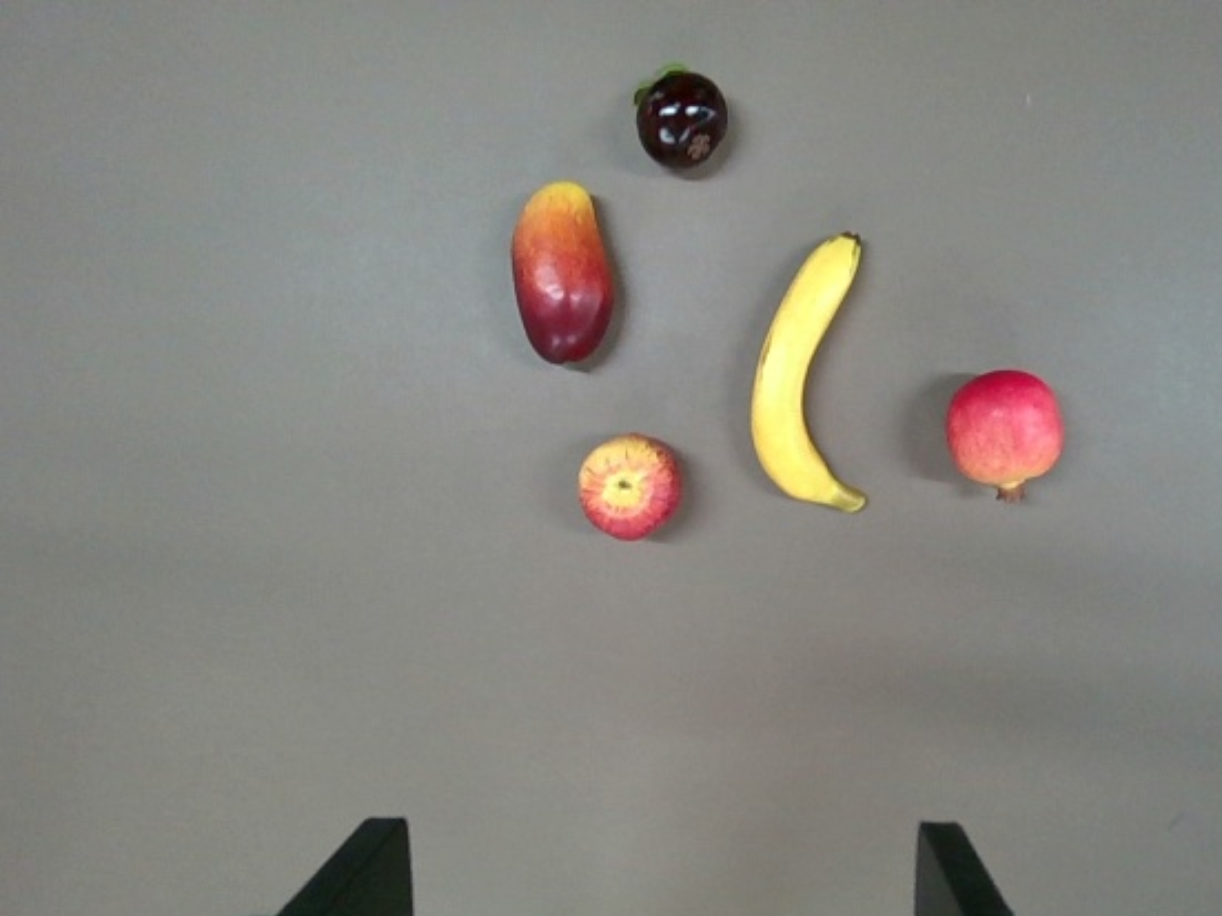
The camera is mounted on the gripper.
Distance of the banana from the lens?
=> 59.9 cm
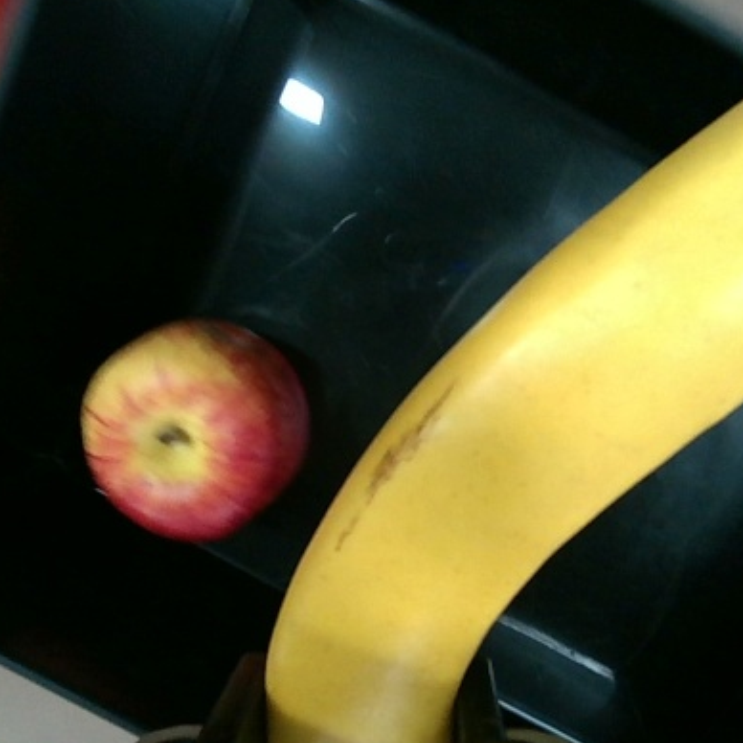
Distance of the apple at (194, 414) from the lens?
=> 22.9 cm
